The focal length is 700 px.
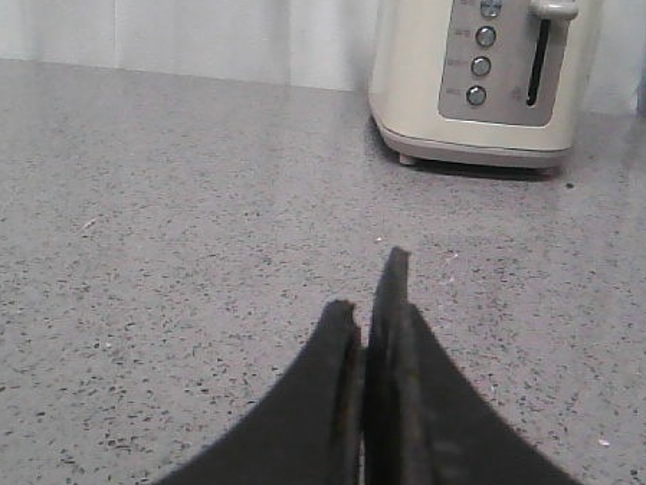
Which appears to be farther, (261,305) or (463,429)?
(261,305)

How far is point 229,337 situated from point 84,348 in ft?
0.183

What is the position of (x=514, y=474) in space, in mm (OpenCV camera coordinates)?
(19, 23, 70)

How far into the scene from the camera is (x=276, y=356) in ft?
0.955

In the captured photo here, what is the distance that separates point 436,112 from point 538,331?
0.717 ft

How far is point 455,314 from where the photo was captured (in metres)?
0.331

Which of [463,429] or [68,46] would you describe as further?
[68,46]

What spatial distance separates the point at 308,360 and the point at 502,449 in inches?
1.31

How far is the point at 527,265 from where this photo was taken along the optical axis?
1.266ft

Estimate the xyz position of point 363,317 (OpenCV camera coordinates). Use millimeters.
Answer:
(19, 34, 325)

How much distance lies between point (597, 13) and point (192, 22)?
42.8 centimetres

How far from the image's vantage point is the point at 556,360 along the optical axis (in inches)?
11.86

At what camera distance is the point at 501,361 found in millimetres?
298

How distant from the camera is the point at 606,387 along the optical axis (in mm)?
286

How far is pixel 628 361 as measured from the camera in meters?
0.304

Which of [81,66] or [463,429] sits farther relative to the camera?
[81,66]

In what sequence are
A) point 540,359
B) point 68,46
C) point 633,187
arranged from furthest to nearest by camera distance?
1. point 68,46
2. point 633,187
3. point 540,359

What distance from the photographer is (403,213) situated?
44.3 centimetres

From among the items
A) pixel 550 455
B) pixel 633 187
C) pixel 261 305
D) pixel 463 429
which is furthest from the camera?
pixel 633 187

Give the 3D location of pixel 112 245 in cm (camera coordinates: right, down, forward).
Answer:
(-10.7, 0.1, 37.4)

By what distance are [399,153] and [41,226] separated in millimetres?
254

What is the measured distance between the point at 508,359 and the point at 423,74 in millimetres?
252

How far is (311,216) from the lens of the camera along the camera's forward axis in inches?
16.86
